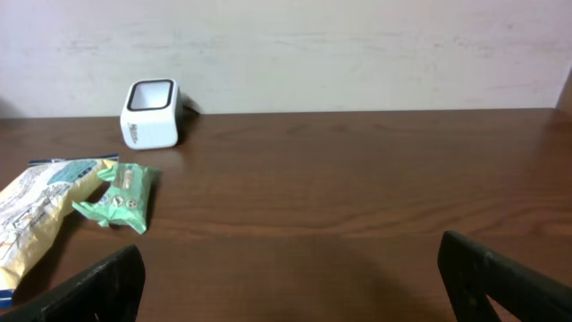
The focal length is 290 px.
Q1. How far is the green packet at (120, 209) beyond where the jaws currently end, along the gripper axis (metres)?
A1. Something like 0.199 metres.

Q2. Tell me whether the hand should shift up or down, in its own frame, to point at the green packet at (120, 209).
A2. It's down in the gripper's frame.

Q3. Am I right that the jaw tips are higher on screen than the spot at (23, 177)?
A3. No.

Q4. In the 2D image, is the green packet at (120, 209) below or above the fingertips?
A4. In the 2D image, the green packet at (120, 209) is above the fingertips.

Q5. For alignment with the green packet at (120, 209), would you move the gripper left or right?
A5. That's left.

